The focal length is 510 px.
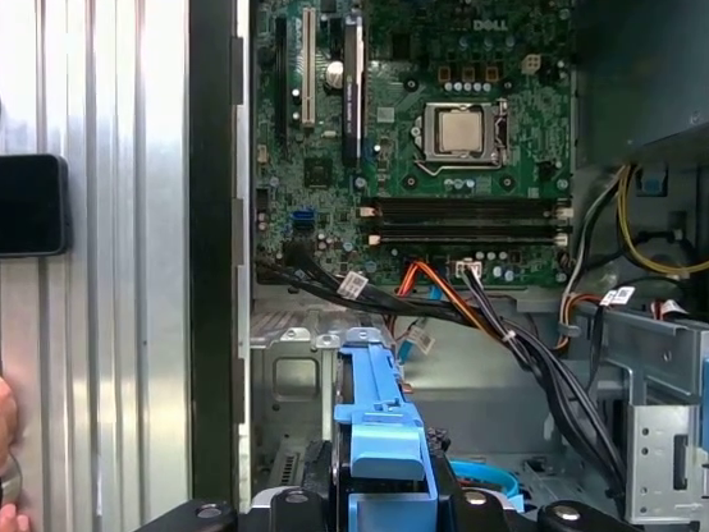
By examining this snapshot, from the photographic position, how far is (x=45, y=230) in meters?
0.39

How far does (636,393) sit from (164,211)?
1.177 feet

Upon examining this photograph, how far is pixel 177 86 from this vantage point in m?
0.40

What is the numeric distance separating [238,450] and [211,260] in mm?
93

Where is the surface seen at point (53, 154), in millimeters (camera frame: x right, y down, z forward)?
(-242, -90, 397)

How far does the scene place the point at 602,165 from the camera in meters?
0.38

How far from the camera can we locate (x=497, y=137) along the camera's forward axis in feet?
1.28

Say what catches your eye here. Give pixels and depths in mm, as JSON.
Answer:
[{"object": "blue carrier", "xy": [379, 444], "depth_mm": 119}]

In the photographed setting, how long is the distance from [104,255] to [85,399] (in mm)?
120

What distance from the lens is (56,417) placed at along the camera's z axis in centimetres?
40.7

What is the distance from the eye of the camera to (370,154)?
38.8cm

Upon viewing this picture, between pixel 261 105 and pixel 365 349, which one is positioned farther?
pixel 261 105

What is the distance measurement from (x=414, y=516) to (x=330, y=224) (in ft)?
0.95

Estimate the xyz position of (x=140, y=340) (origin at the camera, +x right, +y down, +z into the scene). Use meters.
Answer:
(-0.175, 0.061, 0.407)

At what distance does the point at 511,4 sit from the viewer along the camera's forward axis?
390 millimetres

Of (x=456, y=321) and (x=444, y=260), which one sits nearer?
(x=456, y=321)

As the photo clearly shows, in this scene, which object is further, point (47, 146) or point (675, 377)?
point (47, 146)

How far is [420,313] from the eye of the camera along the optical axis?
13.29 inches
